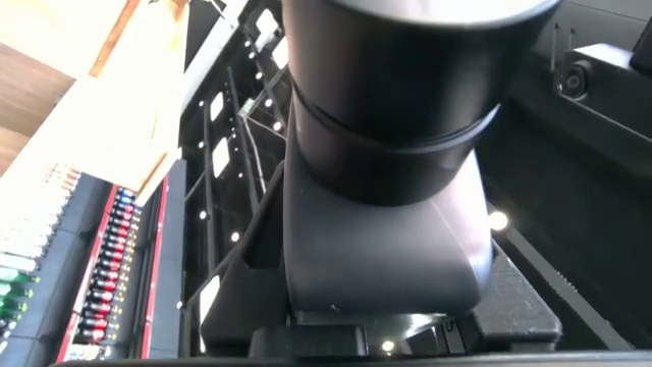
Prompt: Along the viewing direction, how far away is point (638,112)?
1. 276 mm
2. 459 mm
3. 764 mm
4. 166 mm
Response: 4

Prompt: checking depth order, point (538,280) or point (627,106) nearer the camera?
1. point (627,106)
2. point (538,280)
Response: 1

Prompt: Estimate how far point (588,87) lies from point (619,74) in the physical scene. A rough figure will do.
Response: 14 mm

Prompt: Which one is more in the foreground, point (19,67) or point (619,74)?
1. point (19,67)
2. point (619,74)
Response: 2

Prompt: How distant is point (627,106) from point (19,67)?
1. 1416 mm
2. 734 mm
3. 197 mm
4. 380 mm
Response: 2

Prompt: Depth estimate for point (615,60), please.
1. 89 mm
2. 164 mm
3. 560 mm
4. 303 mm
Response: 2

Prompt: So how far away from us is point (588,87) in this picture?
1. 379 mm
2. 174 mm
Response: 2

